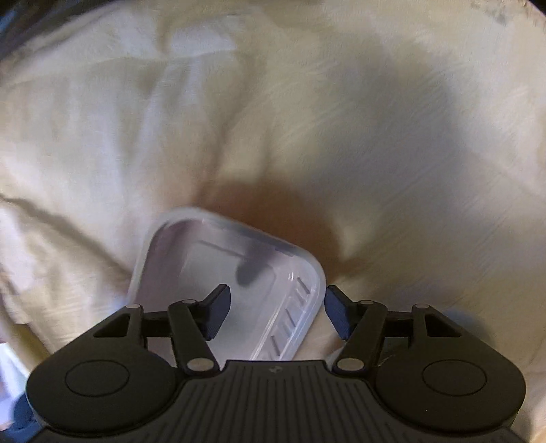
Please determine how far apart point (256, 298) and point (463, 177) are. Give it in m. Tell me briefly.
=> Going straight from point (256, 298) to point (463, 177) covers 0.197 meters.
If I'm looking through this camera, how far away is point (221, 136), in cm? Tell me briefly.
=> In this image, the depth of point (221, 136) is roughly 15.4 centimeters.
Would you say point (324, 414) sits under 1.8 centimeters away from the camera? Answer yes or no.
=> No.
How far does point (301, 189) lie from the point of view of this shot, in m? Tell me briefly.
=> The camera sees point (301, 189) at a depth of 0.185 meters.
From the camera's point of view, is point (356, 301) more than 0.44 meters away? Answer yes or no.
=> No.
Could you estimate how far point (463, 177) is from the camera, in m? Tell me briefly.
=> The camera is separated from point (463, 177) by 0.173 meters.
